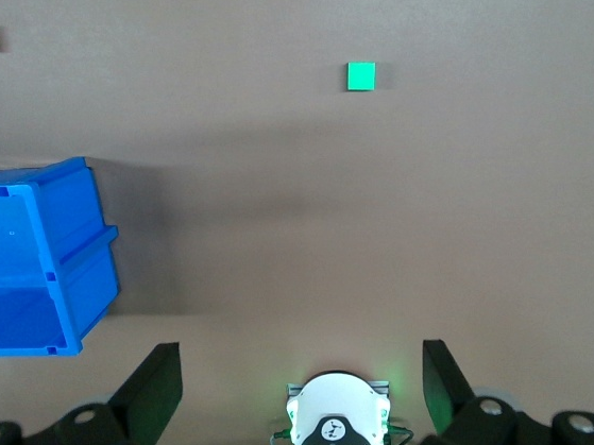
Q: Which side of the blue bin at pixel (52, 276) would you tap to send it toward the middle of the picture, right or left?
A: left
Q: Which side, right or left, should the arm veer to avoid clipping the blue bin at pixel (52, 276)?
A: right
